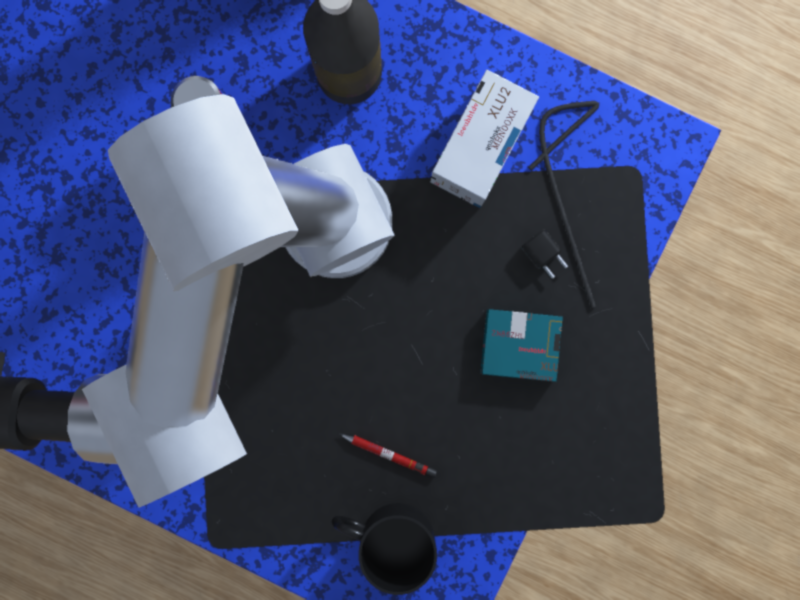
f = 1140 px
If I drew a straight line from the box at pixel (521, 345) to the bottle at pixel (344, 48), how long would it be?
approximately 0.39m
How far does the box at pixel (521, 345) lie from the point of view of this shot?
approximately 1.28m
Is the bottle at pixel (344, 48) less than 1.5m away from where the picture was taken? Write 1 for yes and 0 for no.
1
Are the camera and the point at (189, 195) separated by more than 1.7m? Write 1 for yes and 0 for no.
0
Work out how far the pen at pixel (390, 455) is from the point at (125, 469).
approximately 0.44m
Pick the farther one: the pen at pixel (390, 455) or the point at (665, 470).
the point at (665, 470)
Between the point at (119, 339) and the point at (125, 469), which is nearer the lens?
the point at (125, 469)
